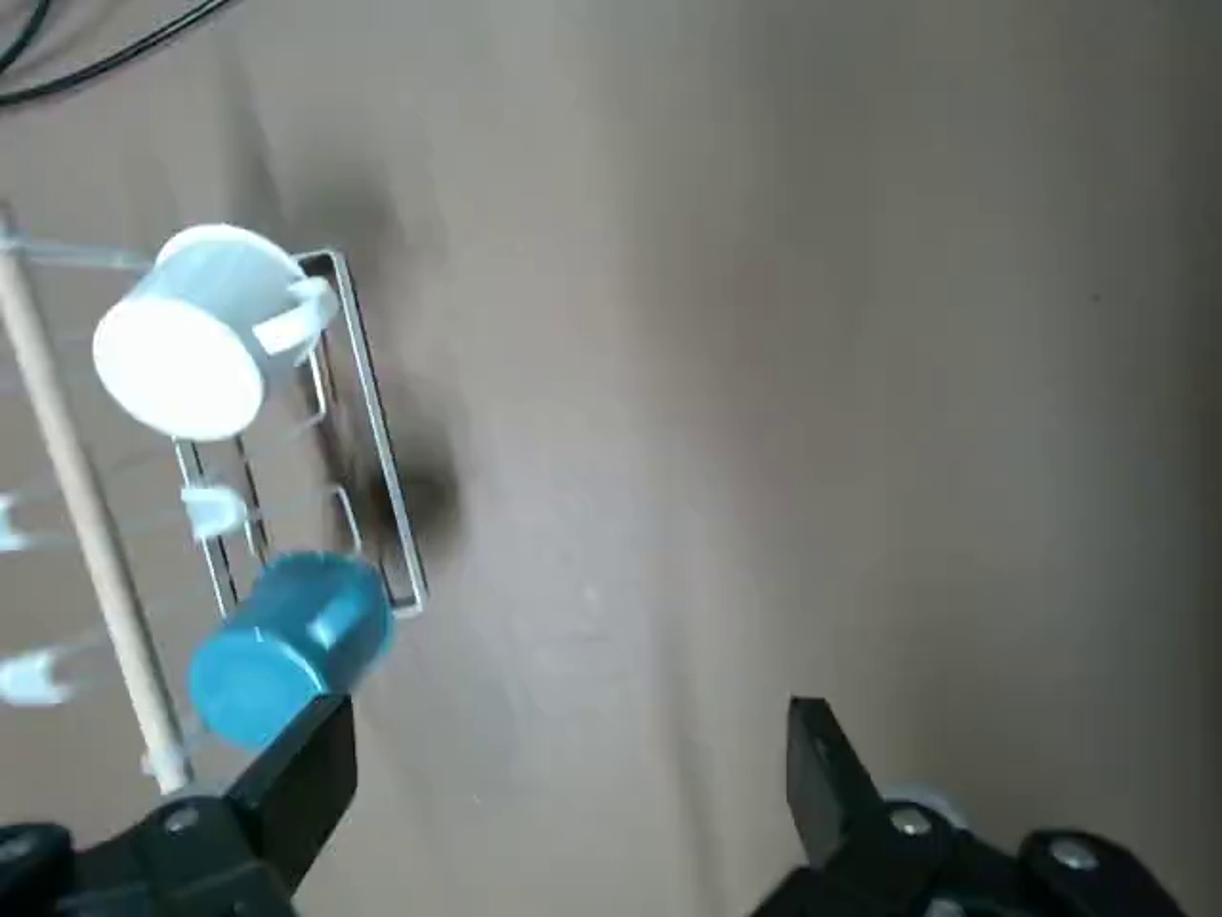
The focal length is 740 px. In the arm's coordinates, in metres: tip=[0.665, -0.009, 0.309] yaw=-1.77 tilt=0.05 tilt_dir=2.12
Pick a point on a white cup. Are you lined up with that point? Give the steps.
White cup: pixel (226, 314)
Spot straight below the gripper: (628, 469)
Error right in the image ≈ -0.155 m
Error up in the image ≈ 0.090 m
Image right, in the arm's axes = (cos(yaw), sin(yaw)) = (cos(-1.77), sin(-1.77)) = (-0.198, -0.980)
Image up, in the arm's axes = (-sin(yaw), cos(yaw)) = (0.980, -0.198)
Move = error right × image right + error up × image up = -0.155 × (-0.198, -0.980) + 0.090 × (0.980, -0.198) = (0.119, 0.134) m
New position = tip + move = (0.665, -0.009) + (0.119, 0.134) = (0.784, 0.125) m
Distance to move = √(0.119² + 0.134²) = 0.179 m
Lined up (within 0.02 m)? 0.179 ≥ 0.02, so no
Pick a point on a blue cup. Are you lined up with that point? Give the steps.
Blue cup: pixel (312, 625)
Spot straight below the gripper: (628, 469)
Error right in the image ≈ -0.133 m
Error up in the image ≈ -0.043 m
Image right, in the arm's axes = (cos(yaw), sin(yaw)) = (cos(-1.77), sin(-1.77)) = (-0.198, -0.980)
Image up, in the arm's axes = (-sin(yaw), cos(yaw)) = (0.980, -0.198)
Move = error right × image right + error up × image up = -0.133 × (-0.198, -0.980) + (-0.043) × (0.980, -0.198) = (-0.016, 0.139) m
New position = tip + move = (0.665, -0.009) + (-0.016, 0.139) = (0.649, 0.130) m
Distance to move = √((-0.016)² + 0.139²) = 0.140 m
Lined up (within 0.02 m)? 0.140 ≥ 0.02, so no
